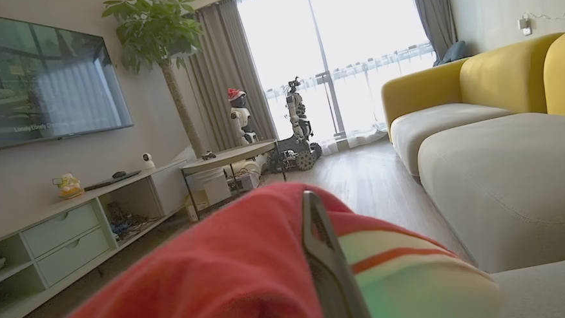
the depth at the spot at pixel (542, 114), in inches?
Maybe 52.3 in.
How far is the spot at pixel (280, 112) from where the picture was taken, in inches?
I'd say 158.8 in.
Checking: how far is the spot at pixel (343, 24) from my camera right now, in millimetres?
The depth is 3719 mm.
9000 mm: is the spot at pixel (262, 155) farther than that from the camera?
No
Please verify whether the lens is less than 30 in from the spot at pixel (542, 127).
No
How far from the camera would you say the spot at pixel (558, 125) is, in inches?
Depth: 41.7 in.
